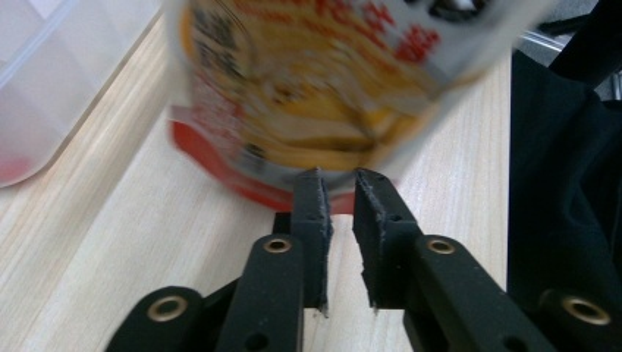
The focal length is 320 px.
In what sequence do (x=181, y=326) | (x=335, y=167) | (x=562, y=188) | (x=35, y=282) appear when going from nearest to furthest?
1. (x=181, y=326)
2. (x=335, y=167)
3. (x=35, y=282)
4. (x=562, y=188)

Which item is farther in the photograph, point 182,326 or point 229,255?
point 229,255

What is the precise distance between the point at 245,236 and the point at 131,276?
49mm

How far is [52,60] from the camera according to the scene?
0.115m

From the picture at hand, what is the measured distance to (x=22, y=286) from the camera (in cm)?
12.4

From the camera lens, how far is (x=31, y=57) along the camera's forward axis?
4.21 inches

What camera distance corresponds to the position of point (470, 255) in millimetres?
67

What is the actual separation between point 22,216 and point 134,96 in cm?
7.1

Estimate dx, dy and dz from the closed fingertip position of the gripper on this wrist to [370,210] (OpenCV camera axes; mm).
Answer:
(6, 2, -28)

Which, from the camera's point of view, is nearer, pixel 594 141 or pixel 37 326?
pixel 37 326

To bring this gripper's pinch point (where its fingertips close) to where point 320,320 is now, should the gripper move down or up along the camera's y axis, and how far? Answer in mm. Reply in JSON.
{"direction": "down", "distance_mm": 54}

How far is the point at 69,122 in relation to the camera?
0.450 feet

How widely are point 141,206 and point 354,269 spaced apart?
100 millimetres

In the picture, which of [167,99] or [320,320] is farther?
[167,99]

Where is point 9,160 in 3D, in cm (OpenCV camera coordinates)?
(-11.3, -0.6, 11.8)

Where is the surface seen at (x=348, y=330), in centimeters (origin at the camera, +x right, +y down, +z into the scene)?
(1.6, 6.6, 13.5)

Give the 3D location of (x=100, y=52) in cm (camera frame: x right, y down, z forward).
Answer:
(-9.4, -5.5, 14.1)

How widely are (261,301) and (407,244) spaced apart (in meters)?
0.038

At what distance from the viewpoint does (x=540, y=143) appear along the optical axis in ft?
0.863

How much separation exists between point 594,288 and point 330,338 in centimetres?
16.6

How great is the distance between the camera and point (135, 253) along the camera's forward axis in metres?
0.134

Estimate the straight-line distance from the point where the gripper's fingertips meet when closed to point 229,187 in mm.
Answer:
55

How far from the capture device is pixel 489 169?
0.176 metres

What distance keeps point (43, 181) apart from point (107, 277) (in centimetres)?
5.4

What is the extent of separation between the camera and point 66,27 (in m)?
0.117

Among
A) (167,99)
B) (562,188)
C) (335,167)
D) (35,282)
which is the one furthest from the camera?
(562,188)

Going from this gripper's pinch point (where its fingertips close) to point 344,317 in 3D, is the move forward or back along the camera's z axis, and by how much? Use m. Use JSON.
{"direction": "forward", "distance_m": 0.023}
